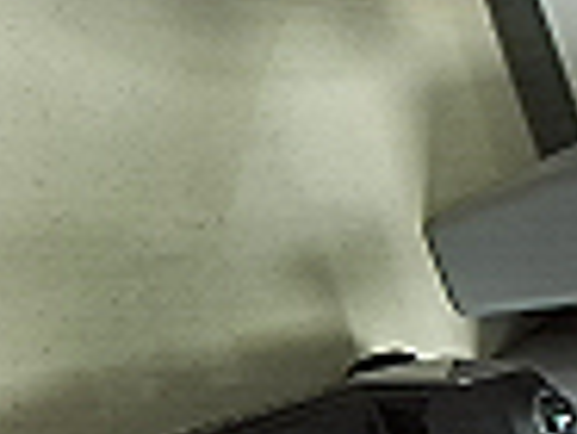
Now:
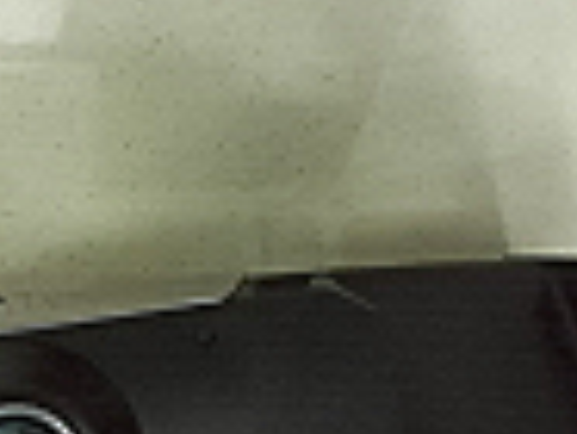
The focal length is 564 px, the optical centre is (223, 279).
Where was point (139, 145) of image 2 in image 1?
[50, 313]
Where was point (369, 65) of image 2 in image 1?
[229, 211]
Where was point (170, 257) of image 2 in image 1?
[86, 403]
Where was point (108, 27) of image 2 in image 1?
[14, 217]
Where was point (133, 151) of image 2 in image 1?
[46, 319]
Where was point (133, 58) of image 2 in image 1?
[37, 240]
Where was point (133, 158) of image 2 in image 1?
[46, 324]
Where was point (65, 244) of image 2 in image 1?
out of view
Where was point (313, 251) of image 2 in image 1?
[202, 374]
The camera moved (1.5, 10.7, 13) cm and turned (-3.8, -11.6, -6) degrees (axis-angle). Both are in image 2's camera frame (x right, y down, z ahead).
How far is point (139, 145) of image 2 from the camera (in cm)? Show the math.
In image 1: (50, 313)
Lens distortion: small
Without the rotation = (50, 313) rotated by (3.8, 11.6, 6) degrees = (169, 263)
Parallax in y = 263 - 145 = 118 px
Pixels from centre = 263 - 279 = -16 px
Depth = (focal length * move down - pixels from centre * move ahead) / parallax = (564 * 10.7 - (-16) * 13) / 118 = (6034.8 - (-208)) / 118 = 6242.8 / 118 = 52.9 cm
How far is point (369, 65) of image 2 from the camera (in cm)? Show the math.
In image 1: (229, 211)
Lens distortion: small
Without the rotation = (229, 211) rotated by (3.8, 11.6, 6) degrees = (355, 178)
Parallax in y = 178 - 65 = 113 px
Pixels from centre = 178 - 279 = -101 px
Depth = (focal length * move down - pixels from centre * move ahead) / parallax = (564 * 10.7 - (-101) * 13) / 113 = (6034.8 - (-1313)) / 113 = 7347.8 / 113 = 65.0 cm
